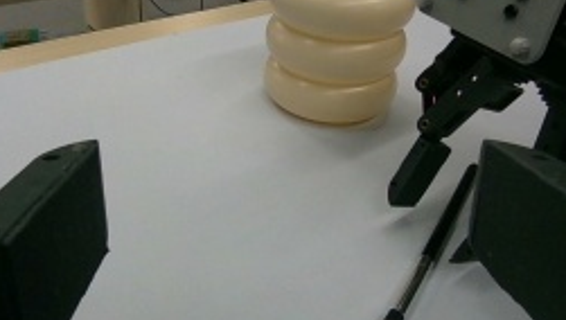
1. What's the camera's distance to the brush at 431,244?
It's about 26.3 centimeters away.
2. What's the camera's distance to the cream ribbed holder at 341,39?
It's about 31.4 centimeters away.
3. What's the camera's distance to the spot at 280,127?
It's about 35.2 centimeters away.
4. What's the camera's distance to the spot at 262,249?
It's about 25.5 centimeters away.
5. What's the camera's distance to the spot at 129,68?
It's about 40.5 centimeters away.
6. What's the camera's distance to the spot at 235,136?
It's about 33.8 centimeters away.
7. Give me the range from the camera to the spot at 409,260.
It's about 26.1 centimeters away.
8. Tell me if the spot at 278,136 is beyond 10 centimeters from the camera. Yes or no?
yes
